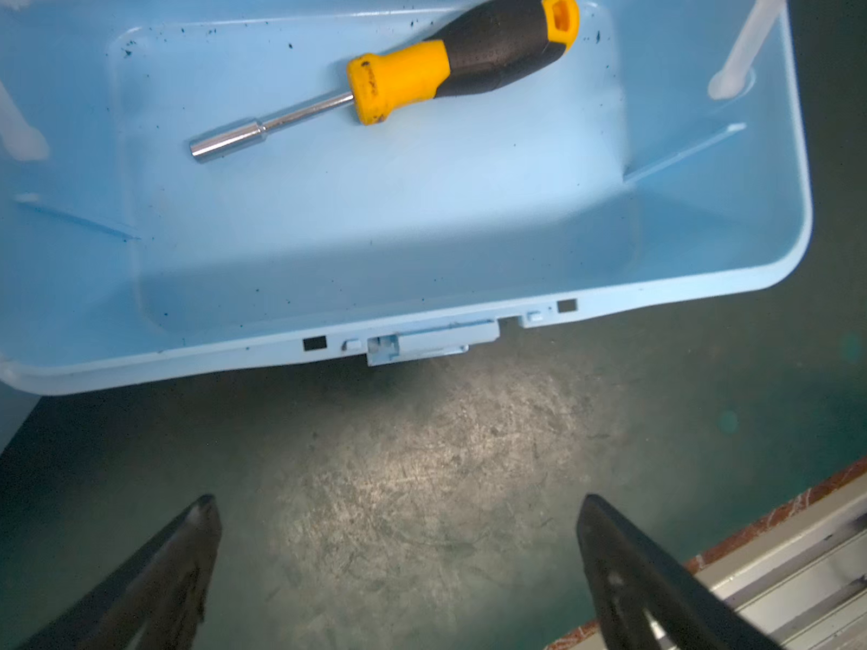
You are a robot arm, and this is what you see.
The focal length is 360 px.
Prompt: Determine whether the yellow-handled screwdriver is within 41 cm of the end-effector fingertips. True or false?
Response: true

